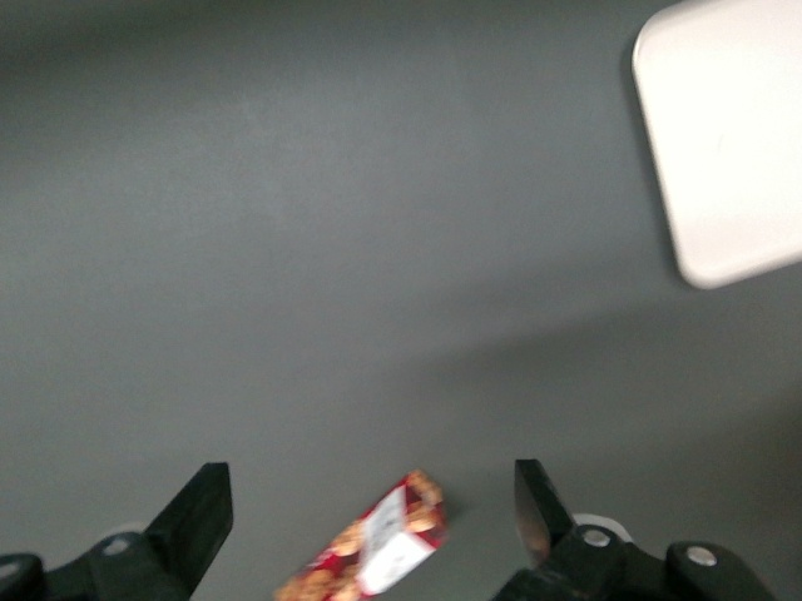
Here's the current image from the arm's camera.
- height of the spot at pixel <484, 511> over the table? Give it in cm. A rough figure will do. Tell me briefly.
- It's 0 centimetres up.
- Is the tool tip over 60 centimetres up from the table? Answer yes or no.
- no
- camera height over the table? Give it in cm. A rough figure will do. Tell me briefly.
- It's 51 centimetres up.
